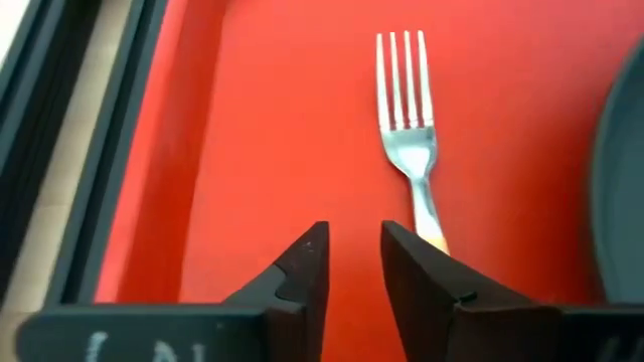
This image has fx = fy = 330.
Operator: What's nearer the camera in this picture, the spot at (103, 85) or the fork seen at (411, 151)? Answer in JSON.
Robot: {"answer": "fork seen at (411, 151)"}
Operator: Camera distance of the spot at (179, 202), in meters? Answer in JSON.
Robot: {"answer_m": 0.14}
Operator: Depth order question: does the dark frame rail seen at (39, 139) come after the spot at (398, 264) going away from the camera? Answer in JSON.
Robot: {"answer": true}
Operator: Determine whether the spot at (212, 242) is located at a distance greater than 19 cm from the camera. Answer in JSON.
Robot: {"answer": false}
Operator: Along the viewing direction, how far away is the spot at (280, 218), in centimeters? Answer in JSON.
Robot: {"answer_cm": 14}
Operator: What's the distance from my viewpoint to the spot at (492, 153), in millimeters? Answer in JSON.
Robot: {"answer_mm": 147}
